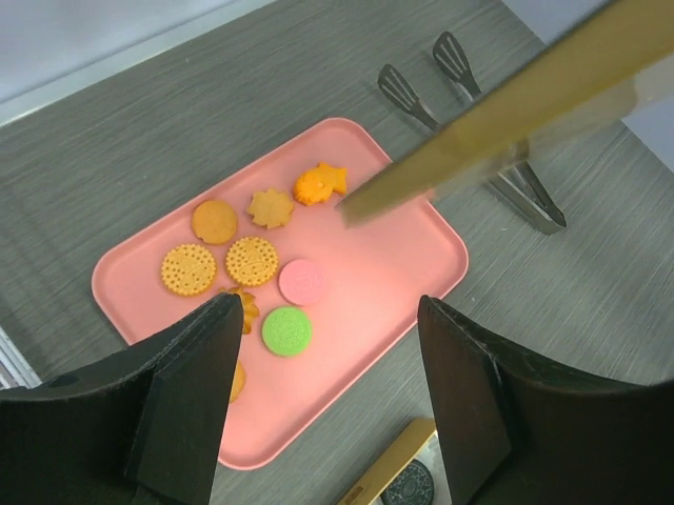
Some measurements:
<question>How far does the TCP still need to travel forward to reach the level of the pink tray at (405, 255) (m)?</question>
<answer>0.188 m</answer>
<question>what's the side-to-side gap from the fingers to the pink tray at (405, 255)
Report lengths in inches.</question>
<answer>right 2.9 in</answer>
